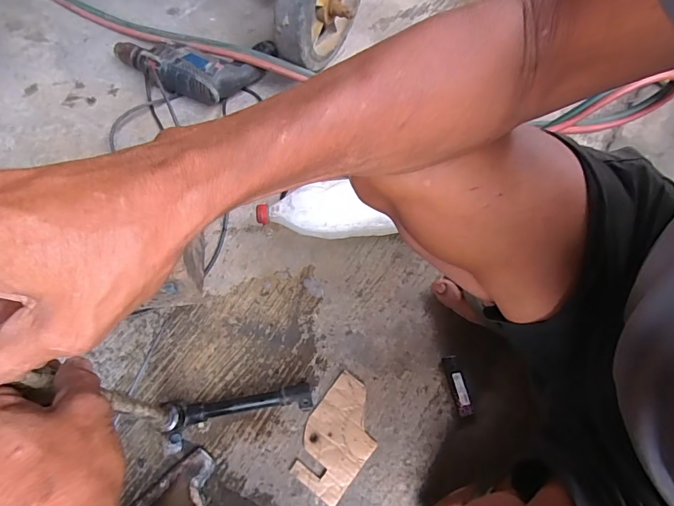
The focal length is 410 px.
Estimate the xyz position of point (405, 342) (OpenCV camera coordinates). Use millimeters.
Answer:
(100, 132, 611)

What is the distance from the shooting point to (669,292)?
10.30 inches

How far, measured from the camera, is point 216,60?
0.730 m

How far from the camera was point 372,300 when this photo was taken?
0.636 meters

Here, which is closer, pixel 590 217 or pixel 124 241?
pixel 124 241

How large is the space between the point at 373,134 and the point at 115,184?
0.129 m

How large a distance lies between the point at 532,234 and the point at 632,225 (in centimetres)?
9.3

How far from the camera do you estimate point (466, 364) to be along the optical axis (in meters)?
0.602

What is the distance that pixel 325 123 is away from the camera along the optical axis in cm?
19.7

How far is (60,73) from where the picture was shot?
781mm

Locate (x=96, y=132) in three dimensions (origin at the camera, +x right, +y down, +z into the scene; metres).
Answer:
(-0.443, -0.221, 0.732)

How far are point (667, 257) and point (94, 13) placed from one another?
1.047 metres

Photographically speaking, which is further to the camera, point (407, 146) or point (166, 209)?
point (407, 146)

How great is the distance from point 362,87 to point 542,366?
1.332ft

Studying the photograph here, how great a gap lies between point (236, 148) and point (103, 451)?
0.160m

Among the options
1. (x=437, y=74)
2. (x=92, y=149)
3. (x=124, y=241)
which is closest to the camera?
(x=124, y=241)

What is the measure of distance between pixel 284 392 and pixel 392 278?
9.51 inches

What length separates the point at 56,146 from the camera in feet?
2.333

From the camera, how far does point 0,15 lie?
82.9cm

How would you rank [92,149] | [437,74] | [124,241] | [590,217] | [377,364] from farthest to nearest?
[92,149] → [377,364] → [590,217] → [437,74] → [124,241]

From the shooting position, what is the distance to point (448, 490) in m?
0.539

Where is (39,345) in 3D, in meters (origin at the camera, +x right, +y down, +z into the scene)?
(-0.117, 0.036, 0.154)

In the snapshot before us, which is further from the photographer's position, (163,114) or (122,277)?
(163,114)
